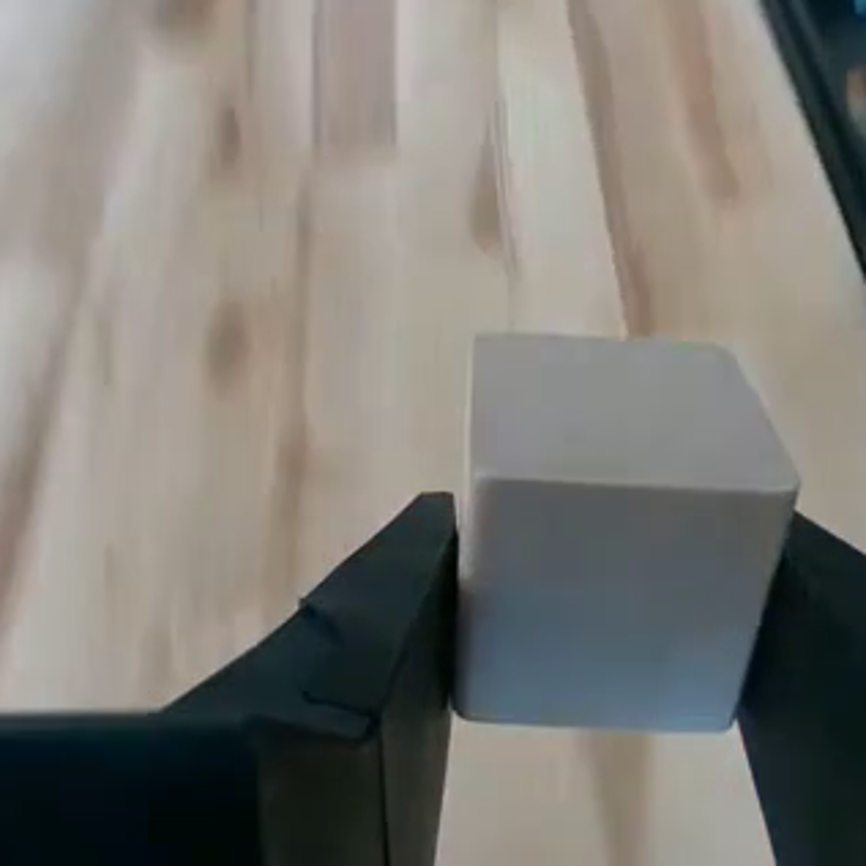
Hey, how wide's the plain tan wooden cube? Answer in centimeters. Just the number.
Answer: 2.9
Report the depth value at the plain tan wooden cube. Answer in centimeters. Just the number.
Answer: 7.8
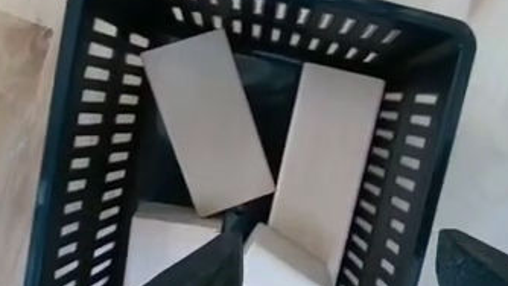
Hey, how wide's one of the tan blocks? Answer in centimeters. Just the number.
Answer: 3.0
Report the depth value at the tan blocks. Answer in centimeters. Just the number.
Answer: 17.9
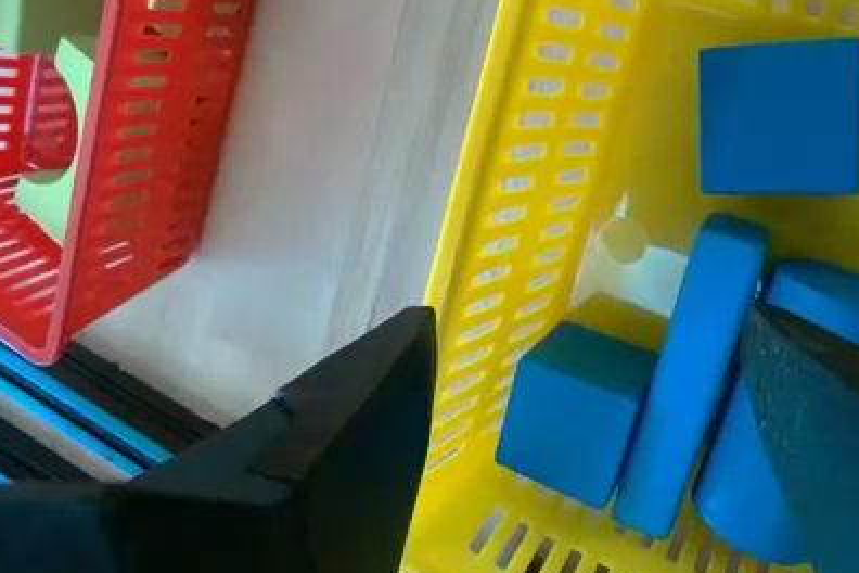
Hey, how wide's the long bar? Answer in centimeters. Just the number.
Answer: 1.5
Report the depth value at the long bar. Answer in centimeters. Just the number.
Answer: 15.5
